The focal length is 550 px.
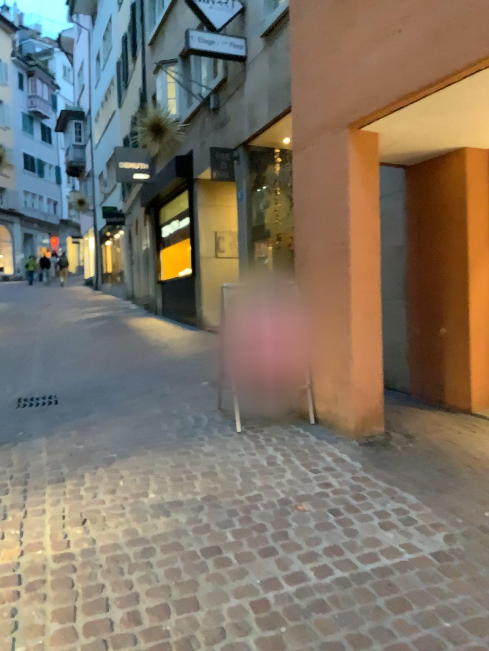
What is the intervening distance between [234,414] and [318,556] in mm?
1887

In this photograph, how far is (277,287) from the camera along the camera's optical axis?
14.5 ft

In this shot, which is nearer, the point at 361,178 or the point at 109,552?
the point at 109,552

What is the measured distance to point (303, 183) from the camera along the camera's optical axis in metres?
4.29

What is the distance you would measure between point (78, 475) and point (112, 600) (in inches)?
51.9

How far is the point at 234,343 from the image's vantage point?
4320 millimetres

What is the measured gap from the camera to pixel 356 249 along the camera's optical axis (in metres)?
3.91

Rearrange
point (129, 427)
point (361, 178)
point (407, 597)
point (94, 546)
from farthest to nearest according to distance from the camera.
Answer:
point (129, 427) > point (361, 178) > point (94, 546) > point (407, 597)

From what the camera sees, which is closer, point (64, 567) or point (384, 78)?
point (64, 567)

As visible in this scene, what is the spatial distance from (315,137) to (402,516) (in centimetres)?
274

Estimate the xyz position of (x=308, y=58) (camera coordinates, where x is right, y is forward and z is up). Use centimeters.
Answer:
(50, 422, 201)

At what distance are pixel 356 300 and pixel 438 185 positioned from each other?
4.93 ft

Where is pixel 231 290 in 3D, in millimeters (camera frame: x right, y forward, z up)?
(-94, 4391, 230)

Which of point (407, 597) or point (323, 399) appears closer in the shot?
point (407, 597)

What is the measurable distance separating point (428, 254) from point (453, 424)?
58.9 inches

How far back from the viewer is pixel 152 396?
16.4 feet

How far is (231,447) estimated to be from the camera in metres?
3.76

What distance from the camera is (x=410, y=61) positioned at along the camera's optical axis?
3256mm

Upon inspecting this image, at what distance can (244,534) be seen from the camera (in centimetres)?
259

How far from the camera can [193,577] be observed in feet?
7.40

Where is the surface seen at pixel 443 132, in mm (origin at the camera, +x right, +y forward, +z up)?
(1428, 3900, 1333)

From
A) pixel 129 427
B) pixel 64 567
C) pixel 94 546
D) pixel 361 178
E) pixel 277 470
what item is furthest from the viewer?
pixel 129 427

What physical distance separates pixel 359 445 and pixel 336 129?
223cm
